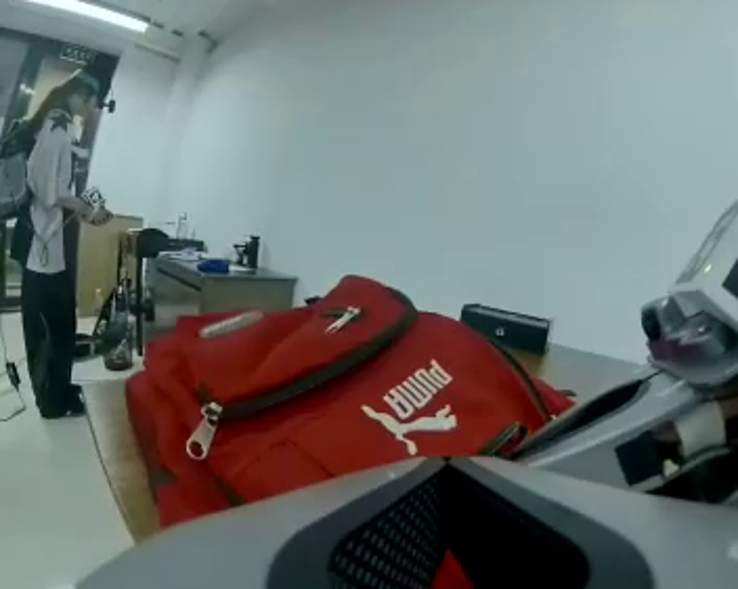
From where the camera is, is the spot at x=617, y=141 the more distant one compared to the spot at x=172, y=89?
[A] No
[B] Yes
A

what is distance of the spot at x=418, y=179 to the camera
[A] 1.19 meters
[B] 2.57 meters
A

Is the spot at x=491, y=434 farther from the camera than the spot at x=202, y=292?
[A] No
[B] Yes
A

Give the depth of the spot at x=275, y=202 relative to the camera.
[A] 0.22 meters
[B] 0.88 meters
[C] 0.45 meters
[D] 1.75 meters
D

The spot at x=212, y=84 is how far from the camera?
[A] 2.43 meters
[B] 10.52 meters
[C] 5.05 meters
[D] 1.17 meters
A

